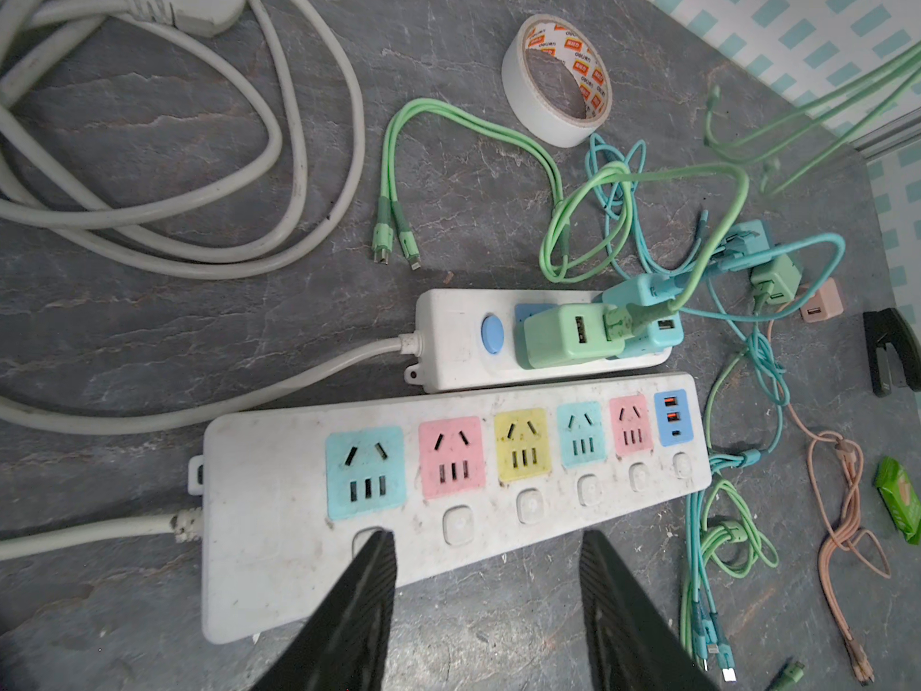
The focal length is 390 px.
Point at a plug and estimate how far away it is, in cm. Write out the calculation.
Location: (567, 337)
Opposite edges: (524, 339), (607, 329)
Size in the image = √((607 − 524)² + (339 − 329)²) = 84 px
Actual size ≈ 4.1 cm
Depth = focal length × actual size ÷ size in the image = 390 × 4.1 ÷ 84 = 19.0 cm
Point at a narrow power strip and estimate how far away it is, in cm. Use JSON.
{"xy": [475, 471], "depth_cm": 19.4}
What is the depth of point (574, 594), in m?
0.24
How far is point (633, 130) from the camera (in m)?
0.35
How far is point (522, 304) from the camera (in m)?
0.23
